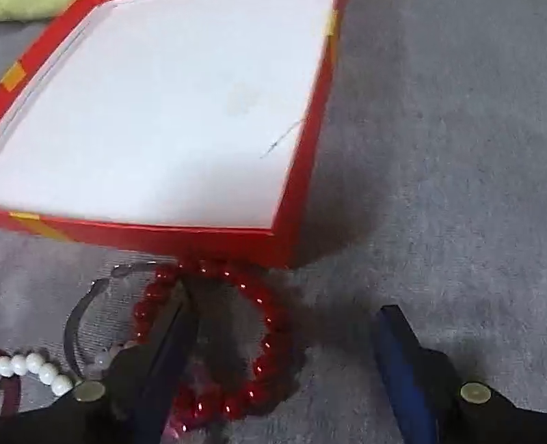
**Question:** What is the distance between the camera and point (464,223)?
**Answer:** roughly 15.8 cm

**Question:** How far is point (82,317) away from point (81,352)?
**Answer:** roughly 1.7 cm

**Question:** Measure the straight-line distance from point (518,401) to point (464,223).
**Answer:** roughly 7.4 cm

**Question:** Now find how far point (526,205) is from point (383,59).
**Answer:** roughly 11.7 cm

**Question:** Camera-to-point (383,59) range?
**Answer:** roughly 22.1 cm

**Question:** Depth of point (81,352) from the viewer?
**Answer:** roughly 16.6 cm

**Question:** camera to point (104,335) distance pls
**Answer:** roughly 16.8 cm

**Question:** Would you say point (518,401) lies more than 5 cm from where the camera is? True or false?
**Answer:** true

